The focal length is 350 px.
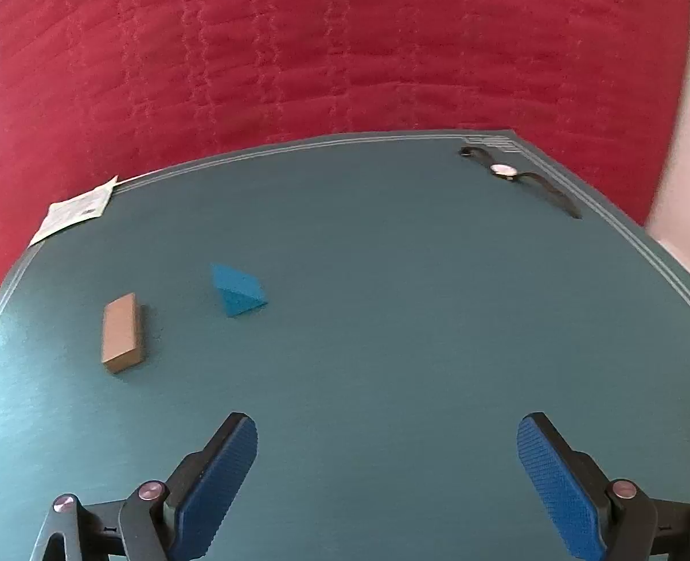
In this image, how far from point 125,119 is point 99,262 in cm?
27.1

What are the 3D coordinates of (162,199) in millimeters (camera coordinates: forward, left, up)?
(383, 223, 102)

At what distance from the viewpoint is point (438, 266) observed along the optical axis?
0.826ft

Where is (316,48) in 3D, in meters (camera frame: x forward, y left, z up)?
(0.420, 0.050, 0.326)

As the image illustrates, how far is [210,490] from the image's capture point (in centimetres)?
7.3

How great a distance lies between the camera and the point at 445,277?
24.3 cm

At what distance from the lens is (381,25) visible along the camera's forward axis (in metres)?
0.406

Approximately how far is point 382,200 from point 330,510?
0.885ft

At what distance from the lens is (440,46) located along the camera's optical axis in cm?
42.9

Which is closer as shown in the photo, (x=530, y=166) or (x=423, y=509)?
(x=423, y=509)

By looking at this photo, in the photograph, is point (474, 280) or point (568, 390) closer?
point (568, 390)

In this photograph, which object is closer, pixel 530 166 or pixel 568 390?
pixel 568 390

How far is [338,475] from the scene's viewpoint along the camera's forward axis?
0.469 feet

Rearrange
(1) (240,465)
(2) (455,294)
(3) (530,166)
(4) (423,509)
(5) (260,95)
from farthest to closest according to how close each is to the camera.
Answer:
(5) (260,95), (3) (530,166), (2) (455,294), (4) (423,509), (1) (240,465)

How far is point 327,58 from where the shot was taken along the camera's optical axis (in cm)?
43.2

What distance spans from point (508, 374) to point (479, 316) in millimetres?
46

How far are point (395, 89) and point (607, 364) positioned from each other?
0.458 meters

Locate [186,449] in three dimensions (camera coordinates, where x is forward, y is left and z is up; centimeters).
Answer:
(15.5, 8.5, -8.4)

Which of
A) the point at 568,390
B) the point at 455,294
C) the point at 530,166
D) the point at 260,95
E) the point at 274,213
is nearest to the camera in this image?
the point at 568,390

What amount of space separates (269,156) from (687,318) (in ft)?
1.638

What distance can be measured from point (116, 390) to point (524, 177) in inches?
17.49

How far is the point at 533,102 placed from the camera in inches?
19.11

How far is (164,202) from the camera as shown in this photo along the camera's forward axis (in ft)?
1.226
